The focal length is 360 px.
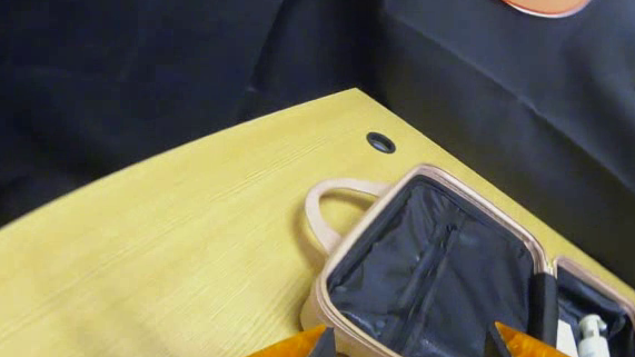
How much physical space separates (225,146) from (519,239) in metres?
0.403

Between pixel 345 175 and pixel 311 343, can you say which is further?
pixel 345 175

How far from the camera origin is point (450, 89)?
60.8 centimetres

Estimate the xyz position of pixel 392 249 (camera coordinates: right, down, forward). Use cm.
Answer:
(6.6, 7.3, 31.1)

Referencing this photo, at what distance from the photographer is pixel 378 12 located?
622 millimetres

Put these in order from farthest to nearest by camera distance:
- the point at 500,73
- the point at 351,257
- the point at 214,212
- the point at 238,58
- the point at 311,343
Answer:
the point at 238,58 → the point at 500,73 → the point at 214,212 → the point at 351,257 → the point at 311,343

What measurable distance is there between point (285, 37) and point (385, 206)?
0.547 m

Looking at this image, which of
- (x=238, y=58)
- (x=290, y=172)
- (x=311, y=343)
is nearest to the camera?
(x=311, y=343)

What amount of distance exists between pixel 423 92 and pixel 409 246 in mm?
423

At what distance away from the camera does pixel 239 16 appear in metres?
0.625

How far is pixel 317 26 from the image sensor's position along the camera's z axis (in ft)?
2.252

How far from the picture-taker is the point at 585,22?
0.429 metres

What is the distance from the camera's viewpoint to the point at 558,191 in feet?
1.844

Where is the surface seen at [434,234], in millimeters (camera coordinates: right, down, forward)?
(124, 69, 363)

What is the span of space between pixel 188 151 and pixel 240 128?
3.70 inches

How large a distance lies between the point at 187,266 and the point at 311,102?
1.301ft

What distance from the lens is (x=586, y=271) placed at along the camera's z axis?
39.3 cm

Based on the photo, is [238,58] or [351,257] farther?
[238,58]

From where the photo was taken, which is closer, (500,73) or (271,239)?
(271,239)

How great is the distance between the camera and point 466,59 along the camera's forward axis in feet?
1.872

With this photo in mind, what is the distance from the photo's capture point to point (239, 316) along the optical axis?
259 millimetres

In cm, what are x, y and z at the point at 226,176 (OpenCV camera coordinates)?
(-9.9, -0.3, 37.6)

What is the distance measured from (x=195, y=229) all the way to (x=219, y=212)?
0.035 metres
